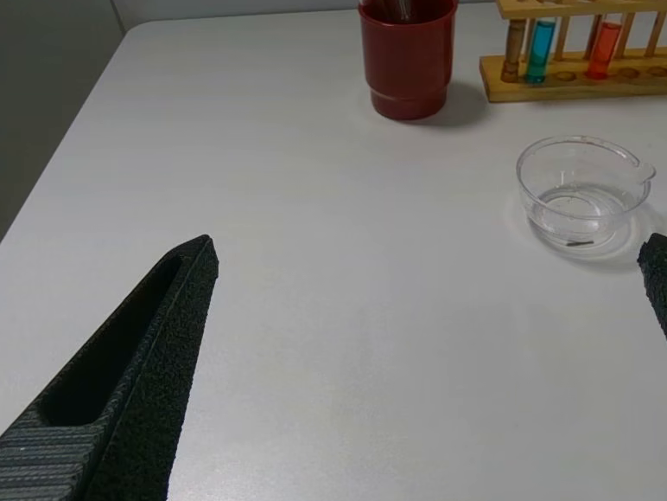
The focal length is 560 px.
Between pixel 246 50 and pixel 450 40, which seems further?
pixel 246 50

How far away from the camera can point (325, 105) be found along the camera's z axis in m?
0.52

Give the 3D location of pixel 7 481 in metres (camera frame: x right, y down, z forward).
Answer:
(-0.039, 0.028, 0.071)

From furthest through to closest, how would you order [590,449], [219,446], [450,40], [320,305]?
[450,40]
[320,305]
[219,446]
[590,449]

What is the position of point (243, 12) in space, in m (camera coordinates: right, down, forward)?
(-0.105, -0.284, 0.689)

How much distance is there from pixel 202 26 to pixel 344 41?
6.79 inches

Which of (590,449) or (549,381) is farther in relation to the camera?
(549,381)

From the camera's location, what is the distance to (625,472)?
0.861 feet

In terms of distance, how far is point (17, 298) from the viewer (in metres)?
0.40

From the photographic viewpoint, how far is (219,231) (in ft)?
1.39

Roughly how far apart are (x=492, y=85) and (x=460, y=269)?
0.716 feet

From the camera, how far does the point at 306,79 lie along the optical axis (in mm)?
558

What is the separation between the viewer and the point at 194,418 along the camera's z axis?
317 millimetres

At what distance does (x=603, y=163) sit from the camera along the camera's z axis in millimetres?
425

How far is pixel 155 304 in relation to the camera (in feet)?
0.34

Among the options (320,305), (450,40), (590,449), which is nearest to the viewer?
(590,449)

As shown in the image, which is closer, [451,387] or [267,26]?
[451,387]

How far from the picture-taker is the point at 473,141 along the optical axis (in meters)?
0.46

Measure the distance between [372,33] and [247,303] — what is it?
241 millimetres

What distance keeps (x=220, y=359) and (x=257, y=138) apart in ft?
0.74

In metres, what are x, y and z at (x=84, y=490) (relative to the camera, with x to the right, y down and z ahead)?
(-0.030, 0.029, 0.070)

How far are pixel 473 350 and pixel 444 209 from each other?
125mm

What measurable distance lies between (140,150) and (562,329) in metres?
0.38
